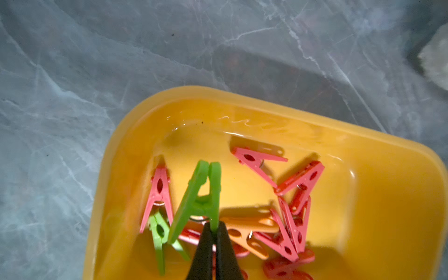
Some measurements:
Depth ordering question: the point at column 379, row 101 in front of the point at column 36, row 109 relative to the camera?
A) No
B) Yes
A
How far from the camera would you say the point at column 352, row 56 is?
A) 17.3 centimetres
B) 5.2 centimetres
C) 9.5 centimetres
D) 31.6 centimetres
A
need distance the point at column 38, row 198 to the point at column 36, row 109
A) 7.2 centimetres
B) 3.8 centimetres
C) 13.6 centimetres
A
